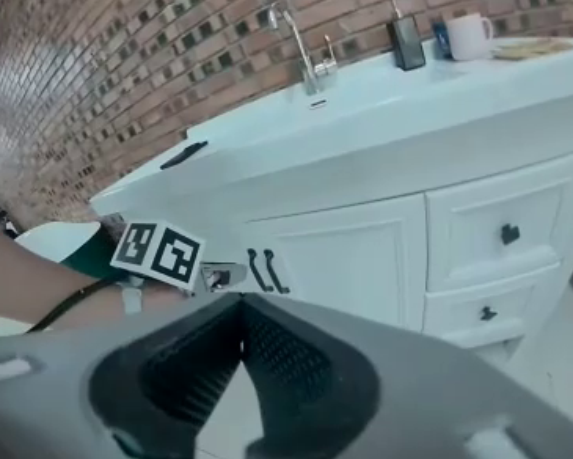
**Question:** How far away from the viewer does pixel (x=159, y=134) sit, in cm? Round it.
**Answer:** 86 centimeters.

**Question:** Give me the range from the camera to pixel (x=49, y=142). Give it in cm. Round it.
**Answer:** 103 centimeters.

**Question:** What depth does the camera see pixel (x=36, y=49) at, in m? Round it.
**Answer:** 0.62 meters.

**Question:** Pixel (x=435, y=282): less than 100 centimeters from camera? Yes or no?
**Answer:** Yes.

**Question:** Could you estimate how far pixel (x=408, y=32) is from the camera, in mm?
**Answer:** 438 millimeters.

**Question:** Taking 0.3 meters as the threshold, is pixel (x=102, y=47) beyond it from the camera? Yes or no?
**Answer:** Yes.

